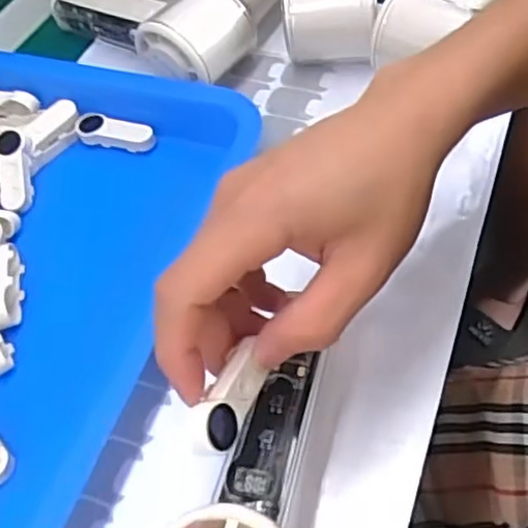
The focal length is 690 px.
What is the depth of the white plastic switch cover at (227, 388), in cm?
25.1
